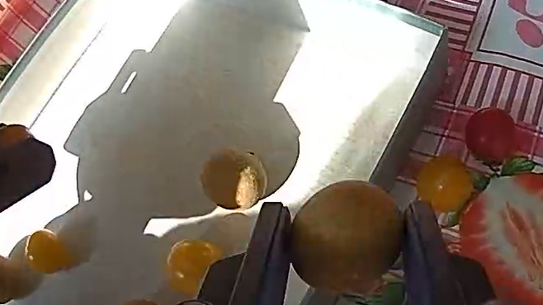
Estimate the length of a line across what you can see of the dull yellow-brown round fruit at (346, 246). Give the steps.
Physical span ≈ 2.7 cm
Opposite edges: (346, 180), (346, 292)
Apparent span = 292 - 180 = 112 px
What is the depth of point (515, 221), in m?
0.189
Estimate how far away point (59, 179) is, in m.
0.238
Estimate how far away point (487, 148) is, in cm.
19.3
